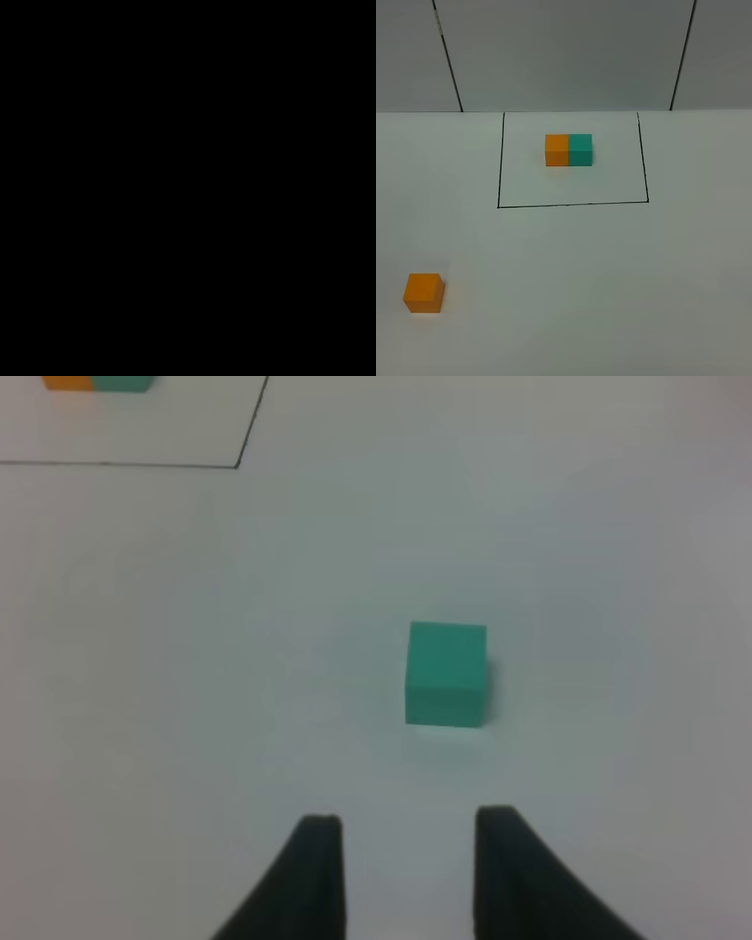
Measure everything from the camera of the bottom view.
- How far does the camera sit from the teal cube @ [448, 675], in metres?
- About 0.380 metres from the camera.
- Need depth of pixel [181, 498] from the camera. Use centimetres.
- That's 51.9 centimetres.
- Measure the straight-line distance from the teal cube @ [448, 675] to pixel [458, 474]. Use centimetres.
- Roughly 19.8 centimetres.
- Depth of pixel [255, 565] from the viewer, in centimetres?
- Close to 47.8 centimetres.
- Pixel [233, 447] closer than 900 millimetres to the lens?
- Yes.
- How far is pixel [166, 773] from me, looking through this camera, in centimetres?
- I'd estimate 39.0 centimetres.
